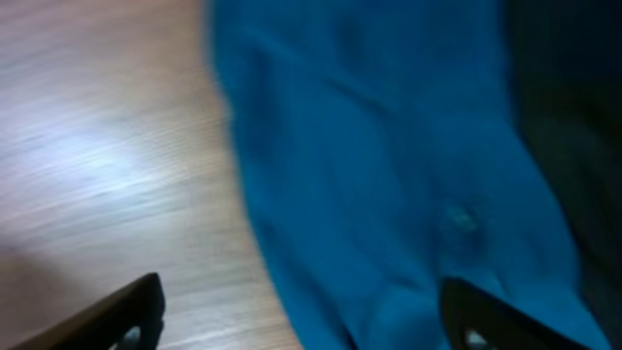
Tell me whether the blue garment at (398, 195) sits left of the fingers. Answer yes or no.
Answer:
no
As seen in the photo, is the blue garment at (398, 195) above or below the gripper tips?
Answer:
above
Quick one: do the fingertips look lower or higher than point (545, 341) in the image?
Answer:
higher
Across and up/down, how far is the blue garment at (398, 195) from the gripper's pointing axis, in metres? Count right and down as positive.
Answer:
0.059, 0.027
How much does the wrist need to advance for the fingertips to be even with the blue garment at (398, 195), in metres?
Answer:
0.110
